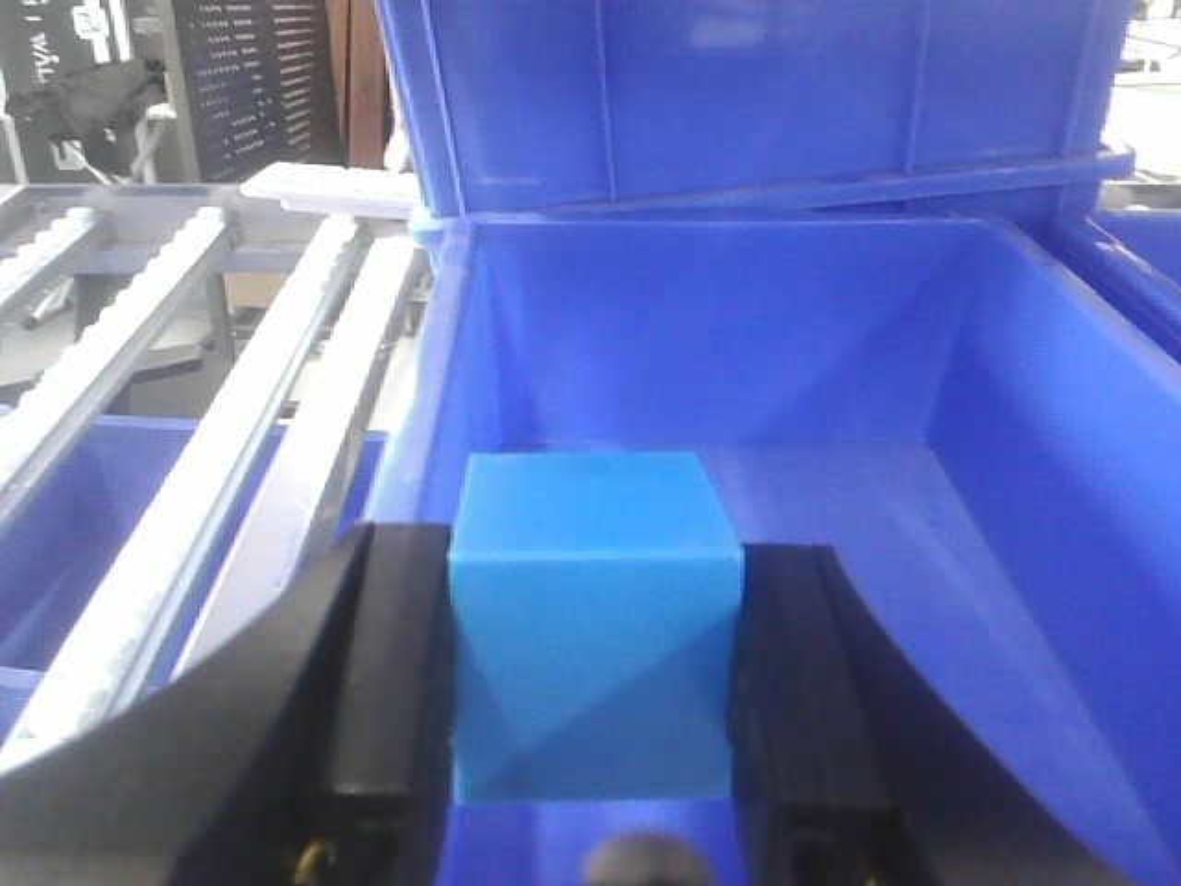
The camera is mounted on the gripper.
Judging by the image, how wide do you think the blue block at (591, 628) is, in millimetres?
roughly 32mm

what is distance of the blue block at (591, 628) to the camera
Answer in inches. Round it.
roughly 4in

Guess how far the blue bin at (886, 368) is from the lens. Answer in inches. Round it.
roughly 24in

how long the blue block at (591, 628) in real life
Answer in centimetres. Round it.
roughly 5cm

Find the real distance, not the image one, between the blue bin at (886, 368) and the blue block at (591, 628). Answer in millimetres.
roughly 556mm

